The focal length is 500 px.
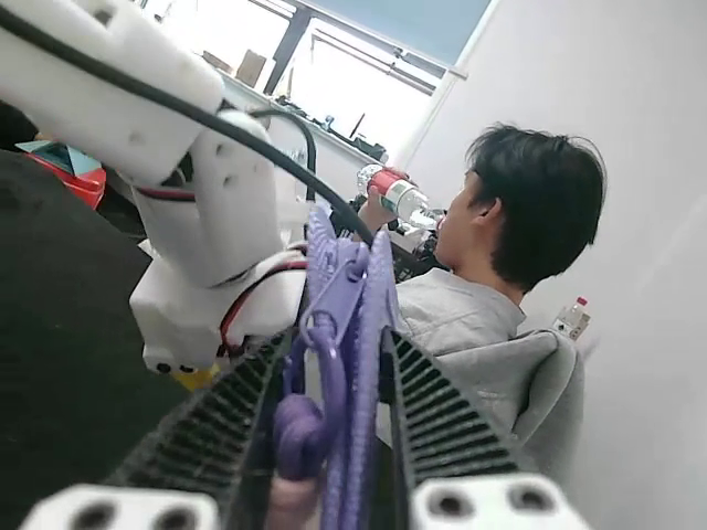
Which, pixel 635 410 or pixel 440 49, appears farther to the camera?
pixel 440 49

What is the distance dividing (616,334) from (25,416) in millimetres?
1535

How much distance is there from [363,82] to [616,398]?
2.147 meters

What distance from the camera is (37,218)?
0.470 meters

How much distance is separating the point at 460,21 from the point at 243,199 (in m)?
2.713

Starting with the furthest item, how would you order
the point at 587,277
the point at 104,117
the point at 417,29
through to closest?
the point at 417,29
the point at 587,277
the point at 104,117

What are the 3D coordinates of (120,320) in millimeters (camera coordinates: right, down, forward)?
(-180, 48, 398)

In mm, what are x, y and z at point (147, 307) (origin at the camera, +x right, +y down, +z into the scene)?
(-73, 17, 183)

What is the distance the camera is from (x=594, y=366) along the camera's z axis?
146.8 centimetres

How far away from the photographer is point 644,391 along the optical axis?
1.226 metres

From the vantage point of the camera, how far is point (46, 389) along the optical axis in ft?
0.989

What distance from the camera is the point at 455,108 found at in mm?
2387

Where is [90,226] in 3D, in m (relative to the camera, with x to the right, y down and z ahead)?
(-0.261, -0.034, 0.508)

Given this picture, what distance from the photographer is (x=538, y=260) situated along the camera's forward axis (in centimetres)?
67.5

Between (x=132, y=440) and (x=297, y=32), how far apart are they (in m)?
3.006

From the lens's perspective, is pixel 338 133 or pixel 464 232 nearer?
pixel 464 232

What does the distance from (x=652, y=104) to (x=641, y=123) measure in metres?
0.075

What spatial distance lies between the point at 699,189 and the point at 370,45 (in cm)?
186.7

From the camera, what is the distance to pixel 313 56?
118.55 inches

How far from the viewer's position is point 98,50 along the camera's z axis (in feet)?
0.430

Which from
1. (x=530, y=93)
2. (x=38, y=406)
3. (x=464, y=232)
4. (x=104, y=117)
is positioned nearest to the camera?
(x=104, y=117)

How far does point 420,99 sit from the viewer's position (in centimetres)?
262.2
